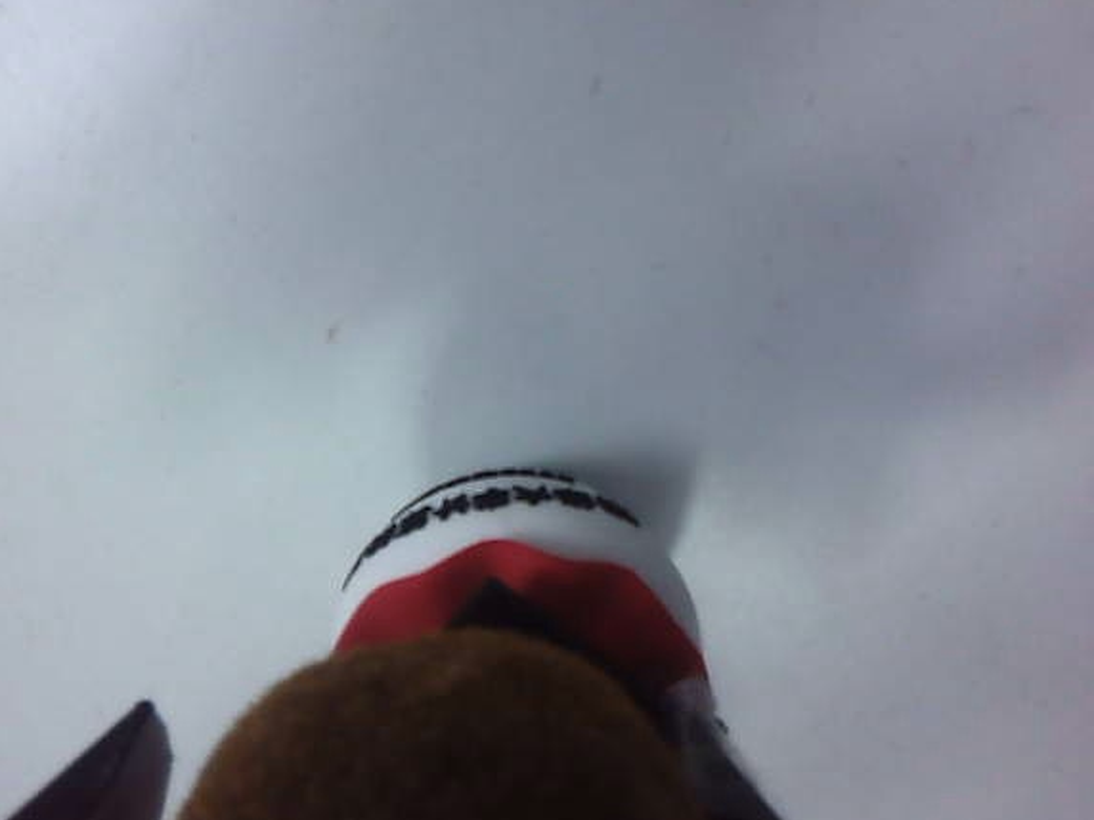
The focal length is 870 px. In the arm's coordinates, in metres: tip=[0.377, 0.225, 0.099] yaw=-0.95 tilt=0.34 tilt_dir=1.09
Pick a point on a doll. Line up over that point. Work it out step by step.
Doll: pixel (521, 568)
Spot straight below the gripper: (449, 624)
Offset right in the picture ≈ 0.008 m
Offset up in the picture ≈ 0.005 m
Picture right, in the arm's axes = (cos(yaw), sin(yaw)) = (cos(-0.95), sin(-0.95)) = (0.582, -0.813)
Picture up, in the arm's axes = (-sin(yaw), cos(yaw)) = (0.813, 0.582)
Move = offset right · picture right + offset up · picture up = 0.008 · (0.582, -0.813) + 0.005 · (0.813, 0.582) = (0.009, -0.004) m
Target = tip + move = (0.377, 0.225) + (0.009, -0.004) = (0.386, 0.221) m
Length of the move = √(0.009² + (-0.004)²) = 0.010 m
Lined up before the move (within 0.02 m)? 0.010 < 0.02, so yes
